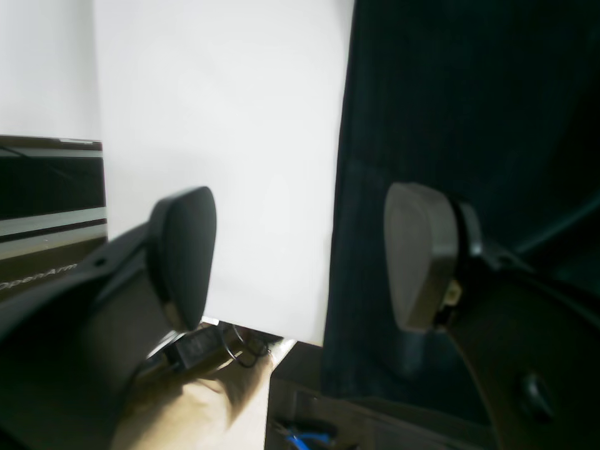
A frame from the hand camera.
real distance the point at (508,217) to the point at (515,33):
101 mm
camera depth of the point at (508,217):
194 mm
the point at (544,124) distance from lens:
181 mm
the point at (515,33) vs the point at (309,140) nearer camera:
the point at (515,33)
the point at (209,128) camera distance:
284 mm
